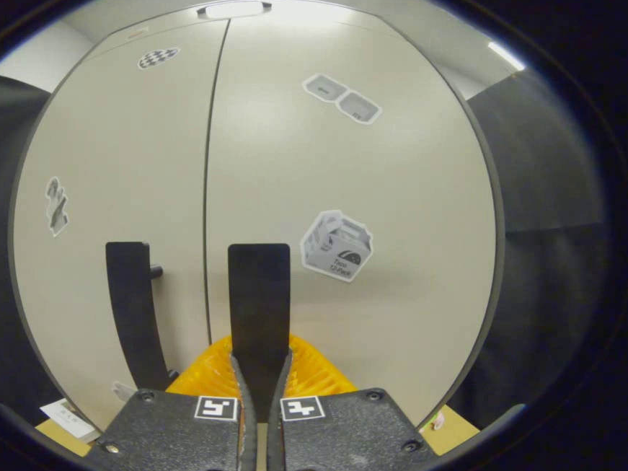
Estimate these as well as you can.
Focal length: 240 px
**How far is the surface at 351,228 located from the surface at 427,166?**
94 mm

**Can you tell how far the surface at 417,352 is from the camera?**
164 mm

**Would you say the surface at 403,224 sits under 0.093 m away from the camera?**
No

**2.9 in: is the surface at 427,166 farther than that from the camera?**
Yes

